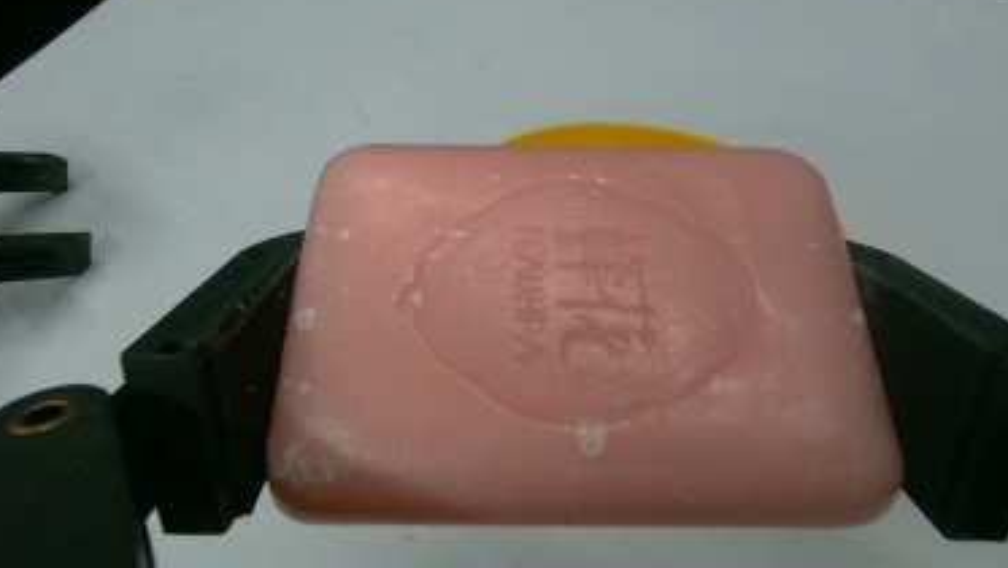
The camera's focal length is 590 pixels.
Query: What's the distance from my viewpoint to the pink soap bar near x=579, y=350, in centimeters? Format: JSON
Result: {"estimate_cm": 7.1}
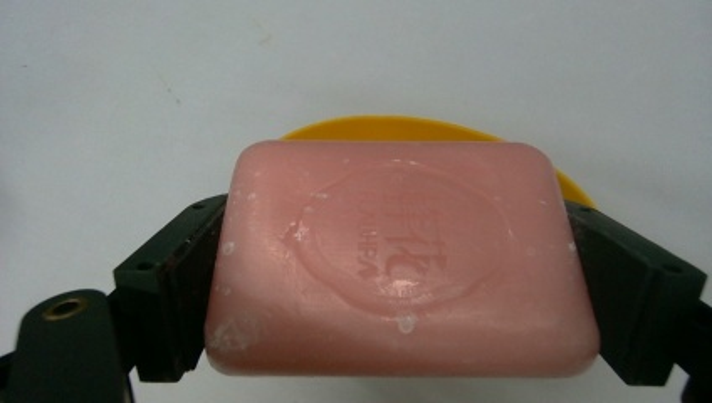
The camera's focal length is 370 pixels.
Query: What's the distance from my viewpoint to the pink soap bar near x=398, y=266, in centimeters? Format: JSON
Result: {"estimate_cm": 7.1}
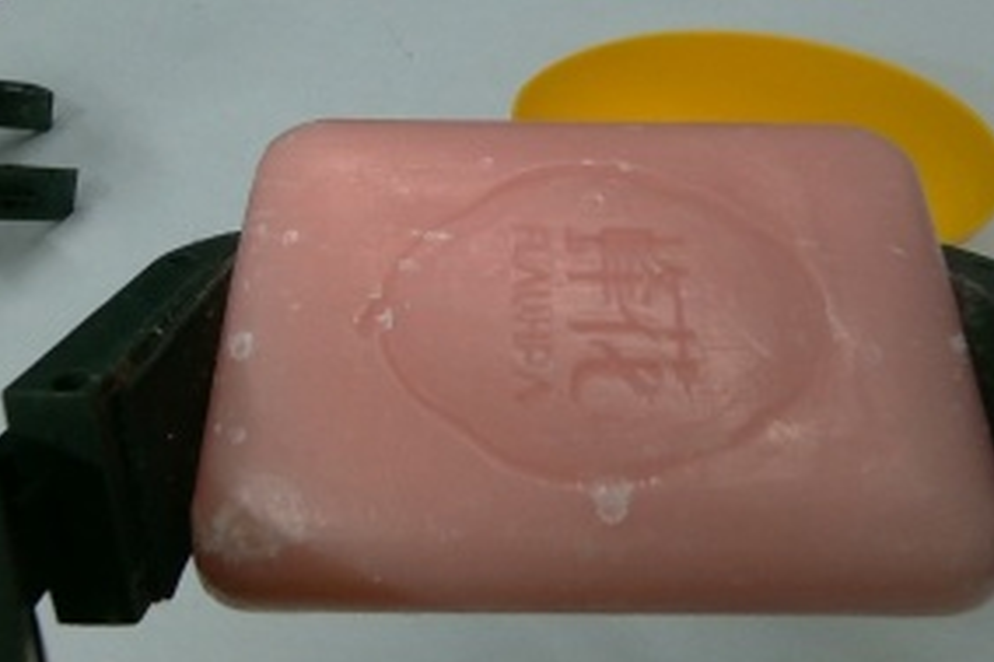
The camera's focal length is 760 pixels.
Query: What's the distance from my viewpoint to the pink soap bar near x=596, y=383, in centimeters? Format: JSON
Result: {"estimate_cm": 7.1}
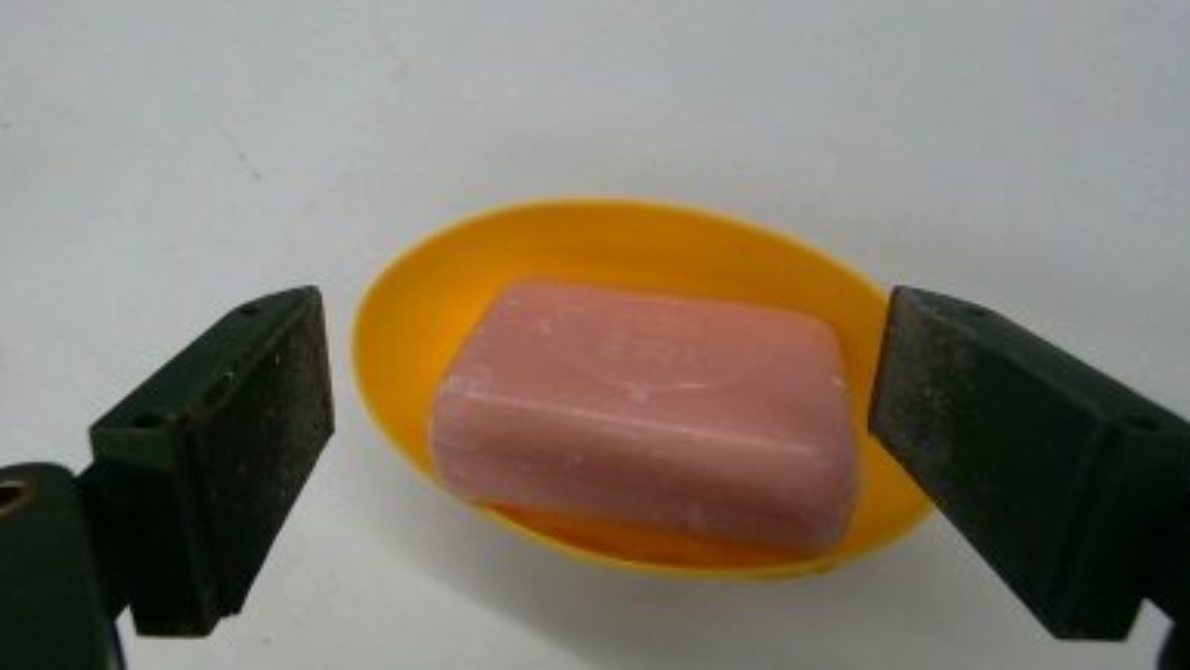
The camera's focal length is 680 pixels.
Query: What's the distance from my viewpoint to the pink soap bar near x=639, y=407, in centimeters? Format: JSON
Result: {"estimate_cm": 11.8}
